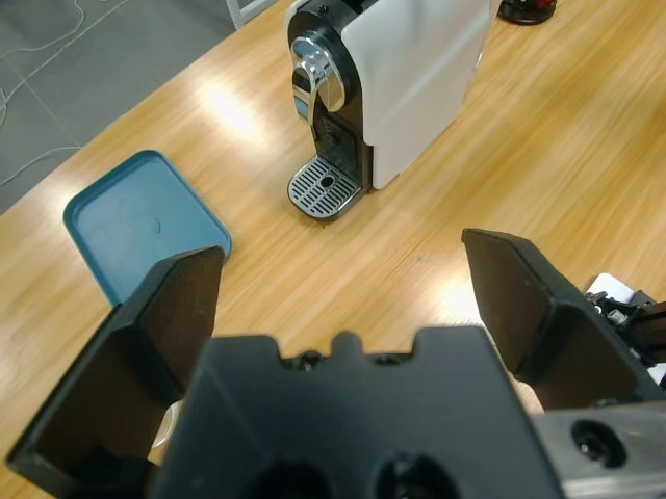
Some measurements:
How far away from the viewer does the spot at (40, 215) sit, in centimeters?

45.7

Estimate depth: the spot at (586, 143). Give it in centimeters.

42.4

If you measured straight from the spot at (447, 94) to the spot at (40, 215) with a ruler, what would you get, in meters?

0.604

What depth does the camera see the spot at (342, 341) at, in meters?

0.059

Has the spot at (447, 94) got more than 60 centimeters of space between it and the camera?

no

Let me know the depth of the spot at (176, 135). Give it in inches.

19.1

